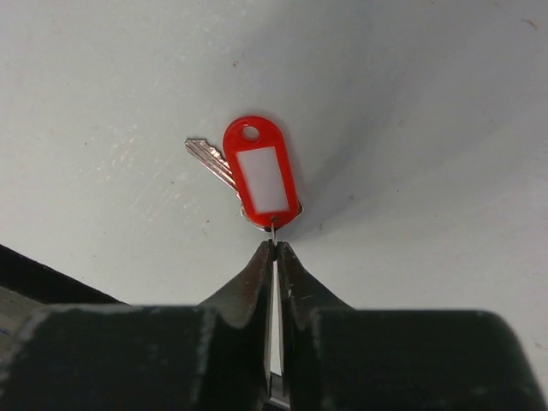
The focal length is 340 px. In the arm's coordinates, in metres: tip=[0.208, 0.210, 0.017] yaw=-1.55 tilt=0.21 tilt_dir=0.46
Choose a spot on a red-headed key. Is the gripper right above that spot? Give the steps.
Red-headed key: at (261, 175)
Where the gripper would land: (276, 236)
Gap right in the picture ≈ -0.005 m
Gap up in the picture ≈ 0.036 m
Picture right, in the arm's axes = (cos(yaw), sin(yaw)) = (cos(-1.55), sin(-1.55)) = (0.021, -1.000)
Picture up, in the arm's axes = (-sin(yaw), cos(yaw)) = (1.000, 0.021)
Move = gap right × picture right + gap up × picture up = -0.005 × (0.021, -1.000) + 0.036 × (1.000, 0.021) = (0.036, 0.006) m
Target = tip + move = (0.208, 0.210) + (0.036, 0.006) = (0.244, 0.216) m
Length of the move = √(0.036² + 0.006²) = 0.036 m
Lined up (within 0.02 m)? 0.036 ≥ 0.02, so no
